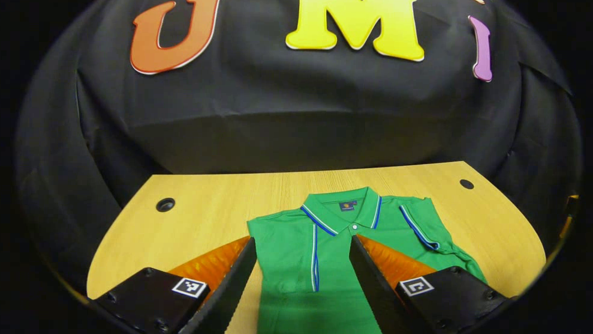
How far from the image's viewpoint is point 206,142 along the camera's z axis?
0.44 meters

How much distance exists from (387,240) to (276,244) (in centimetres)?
18.6

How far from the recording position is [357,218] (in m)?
0.33

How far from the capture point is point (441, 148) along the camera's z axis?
18.05 inches

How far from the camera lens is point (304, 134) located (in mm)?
438

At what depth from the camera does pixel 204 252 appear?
25.9 centimetres

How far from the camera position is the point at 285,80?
37.2 centimetres

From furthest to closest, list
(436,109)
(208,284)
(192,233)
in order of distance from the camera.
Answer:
(436,109) → (192,233) → (208,284)

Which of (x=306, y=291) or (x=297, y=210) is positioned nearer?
(x=306, y=291)

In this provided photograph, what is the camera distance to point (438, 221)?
0.949 ft

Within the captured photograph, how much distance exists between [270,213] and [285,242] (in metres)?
0.09

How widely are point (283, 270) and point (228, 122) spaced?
14.20 inches

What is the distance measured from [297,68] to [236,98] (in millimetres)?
152

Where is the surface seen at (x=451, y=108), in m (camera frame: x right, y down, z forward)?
(0.427, -0.184, 0.380)

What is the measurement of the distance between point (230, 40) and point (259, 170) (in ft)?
1.22

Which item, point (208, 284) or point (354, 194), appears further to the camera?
point (354, 194)

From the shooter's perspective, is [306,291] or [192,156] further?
[192,156]

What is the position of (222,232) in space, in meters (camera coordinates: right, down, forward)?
(-0.130, 0.130, 0.301)

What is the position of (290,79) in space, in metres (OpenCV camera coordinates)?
(-0.015, -0.211, 0.371)

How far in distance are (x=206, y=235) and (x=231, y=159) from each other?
9.43 inches

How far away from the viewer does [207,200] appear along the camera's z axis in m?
0.38

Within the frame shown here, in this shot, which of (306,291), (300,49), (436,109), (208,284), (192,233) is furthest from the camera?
(436,109)

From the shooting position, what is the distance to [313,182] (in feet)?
1.49
